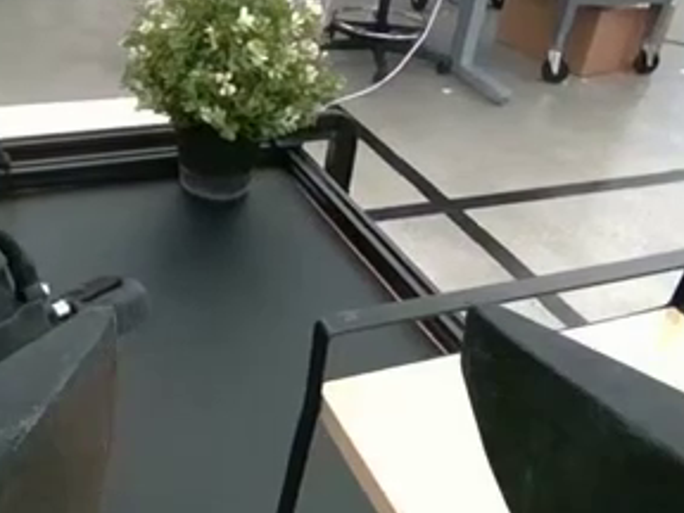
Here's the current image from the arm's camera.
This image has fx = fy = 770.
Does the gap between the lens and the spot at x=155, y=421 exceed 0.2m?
yes
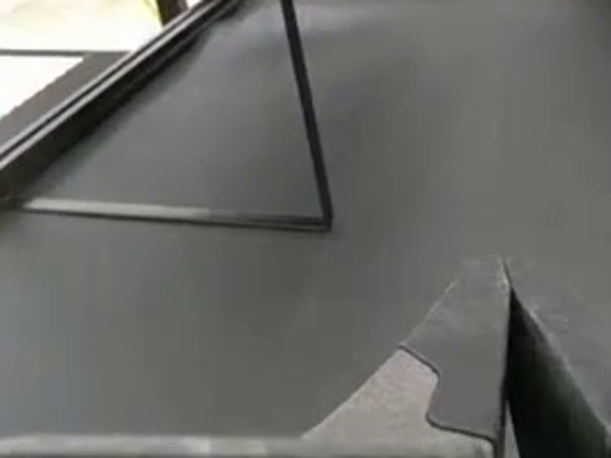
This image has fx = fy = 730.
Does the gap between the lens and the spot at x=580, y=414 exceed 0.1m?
no
